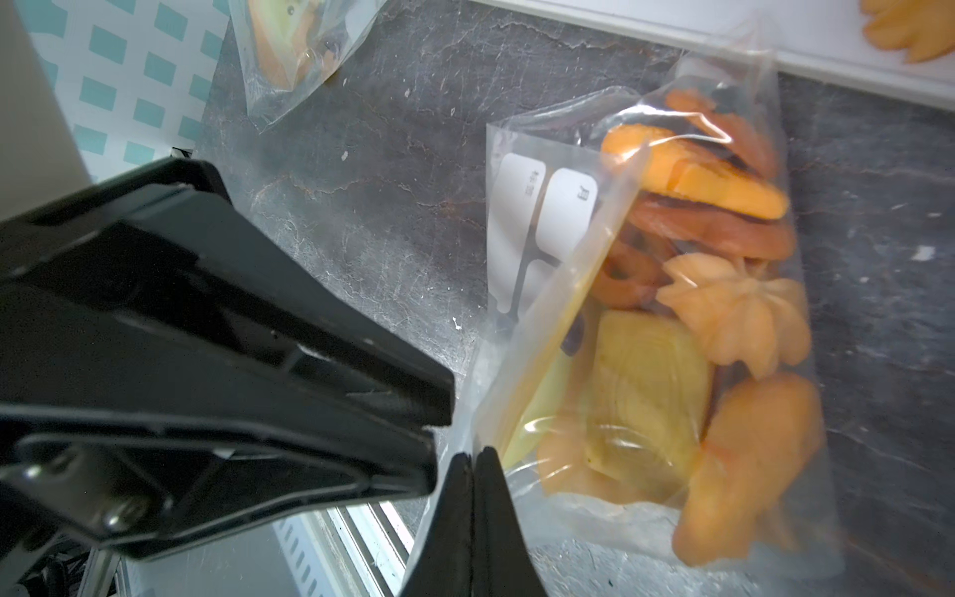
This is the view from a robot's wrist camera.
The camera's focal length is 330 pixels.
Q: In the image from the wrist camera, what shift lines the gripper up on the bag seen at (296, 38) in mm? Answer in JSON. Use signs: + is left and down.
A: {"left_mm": 153, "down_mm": -140}
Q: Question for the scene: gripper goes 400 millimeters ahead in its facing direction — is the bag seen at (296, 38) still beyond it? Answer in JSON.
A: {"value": false}
